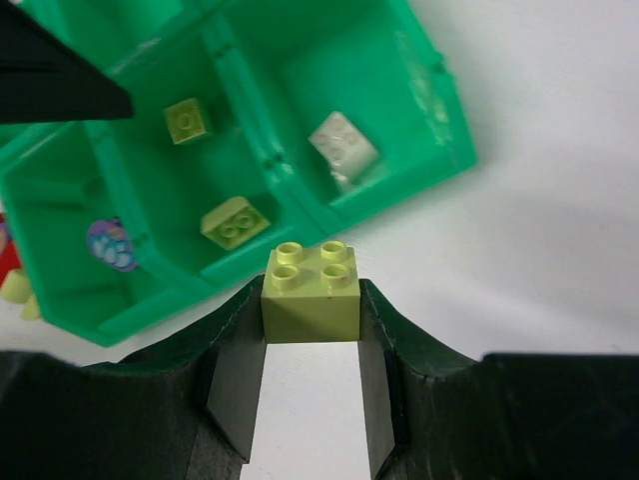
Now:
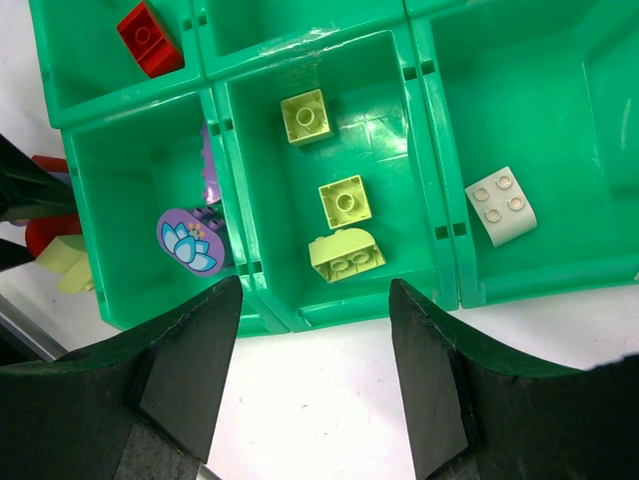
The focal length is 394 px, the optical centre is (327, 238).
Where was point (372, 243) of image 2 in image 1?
[247, 204]
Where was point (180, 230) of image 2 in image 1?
[103, 237]
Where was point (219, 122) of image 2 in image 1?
[99, 135]
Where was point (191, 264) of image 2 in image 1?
[116, 263]
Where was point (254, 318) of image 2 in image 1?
[170, 295]
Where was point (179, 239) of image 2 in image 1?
[103, 245]
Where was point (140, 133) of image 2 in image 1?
[59, 168]
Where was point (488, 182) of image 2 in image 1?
[325, 128]
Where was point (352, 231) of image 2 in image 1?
[232, 199]
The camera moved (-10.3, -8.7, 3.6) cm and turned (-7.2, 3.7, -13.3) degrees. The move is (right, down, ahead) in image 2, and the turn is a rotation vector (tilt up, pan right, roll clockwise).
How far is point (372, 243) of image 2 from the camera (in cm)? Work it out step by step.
Match in image 1: (247, 204)
Lens distortion: small
Without the rotation = (247, 204) rotated by (7.2, -3.7, 13.3) degrees = (235, 131)
Disparity in x = 235 - 372 = -137 px
Pixels from centre = 235 - 327 = -92 px
Depth = (focal length * move right - pixels from centre * move ahead) / disparity = (394 * (-10.3) - (-92) * 3.6) / (-137) = (-4058.2 - (-331.2)) / (-137) = -3727 / (-137) = 27.2 cm
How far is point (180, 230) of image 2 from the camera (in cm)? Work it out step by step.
Match in image 1: (103, 237)
Lens distortion: small
Without the rotation = (103, 237) rotated by (7.2, -3.7, 13.3) degrees = (77, 129)
Disparity in x = 77 - 180 = -103 px
Pixels from centre = 77 - 327 = -250 px
Depth = (focal length * move right - pixels from centre * move ahead) / disparity = (394 * (-10.3) - (-250) * 3.6) / (-103) = (-4058.2 - (-900)) / (-103) = -3158.2 / (-103) = 30.7 cm
